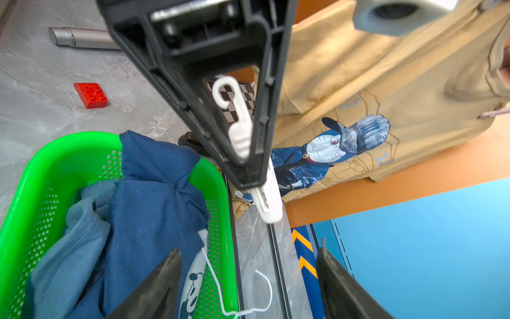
The separation between the fingertips and the green plastic basket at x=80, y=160 measures 11 inches.
